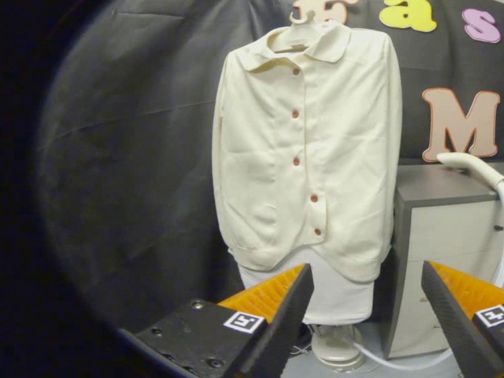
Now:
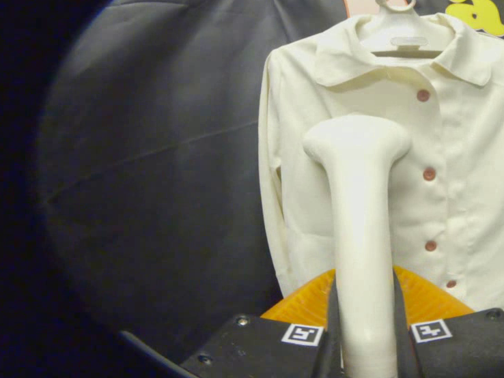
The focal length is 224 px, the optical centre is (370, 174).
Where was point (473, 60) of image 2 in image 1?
[332, 48]
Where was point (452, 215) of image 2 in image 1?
[310, 141]
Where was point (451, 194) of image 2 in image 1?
[308, 126]
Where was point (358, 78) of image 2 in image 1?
[263, 65]
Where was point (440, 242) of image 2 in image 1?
[301, 158]
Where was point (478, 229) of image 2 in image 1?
[327, 152]
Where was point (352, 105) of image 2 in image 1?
[260, 79]
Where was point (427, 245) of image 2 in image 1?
[294, 161]
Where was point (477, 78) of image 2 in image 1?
[331, 58]
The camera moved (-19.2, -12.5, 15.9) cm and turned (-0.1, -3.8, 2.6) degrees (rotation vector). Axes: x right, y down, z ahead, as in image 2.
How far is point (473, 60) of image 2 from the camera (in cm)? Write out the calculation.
Match in image 1: (332, 48)
Lens distortion: too large to triangulate
Depth ≈ 22.5 cm
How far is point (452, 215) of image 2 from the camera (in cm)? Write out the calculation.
Match in image 1: (310, 141)
Lens distortion: too large to triangulate
Depth ≈ 25.7 cm
